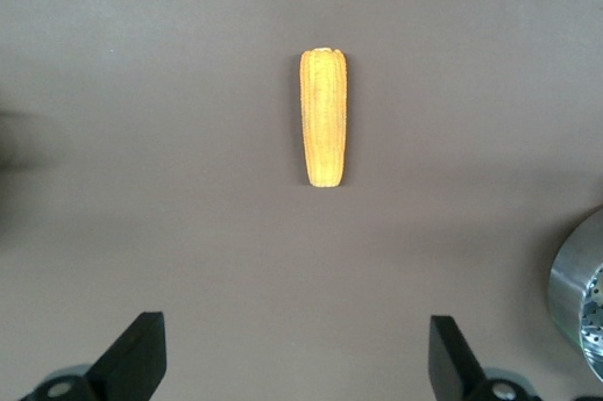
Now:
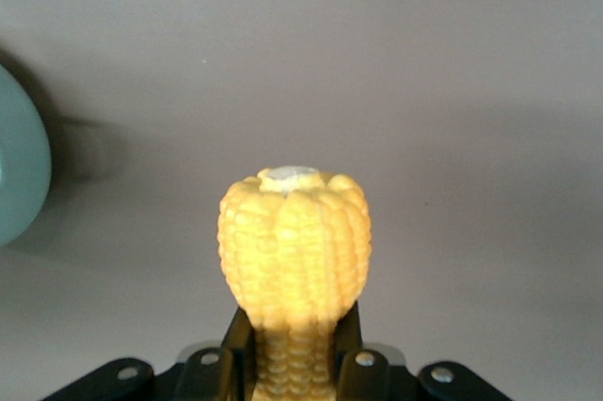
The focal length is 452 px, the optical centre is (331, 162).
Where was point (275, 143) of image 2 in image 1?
[180, 121]
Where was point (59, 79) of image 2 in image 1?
out of view
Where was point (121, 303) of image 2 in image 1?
[43, 290]
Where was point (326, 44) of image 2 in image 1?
[218, 30]
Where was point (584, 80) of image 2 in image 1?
[437, 49]
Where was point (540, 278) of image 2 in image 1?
[426, 227]
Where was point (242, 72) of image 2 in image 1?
[147, 58]
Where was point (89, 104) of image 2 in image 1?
[5, 96]
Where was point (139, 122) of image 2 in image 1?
[54, 110]
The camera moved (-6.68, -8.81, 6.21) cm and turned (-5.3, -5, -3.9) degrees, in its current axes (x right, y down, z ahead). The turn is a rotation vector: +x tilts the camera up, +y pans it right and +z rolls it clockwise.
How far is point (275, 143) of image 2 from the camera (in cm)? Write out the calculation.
Match in image 1: (180, 121)
Lens distortion: small
Without the rotation = (180, 121) rotated by (5.3, 5, 3.9) degrees = (225, 71)
Disparity in y = 71 - 143 = -72 px
Pixels from centre = 71 - 162 = -91 px
Depth = (focal length * move down - pixels from centre * move ahead) / disparity = (452 * (-8.81) - (-91) * 6.21) / (-72) = (-3982.12 - (-565.11)) / (-72) = -3417.01 / (-72) = 47.5 cm
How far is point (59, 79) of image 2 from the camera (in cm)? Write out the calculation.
Match in image 1: out of view, so can't triangulate
Estimated depth ≈ 47.7 cm
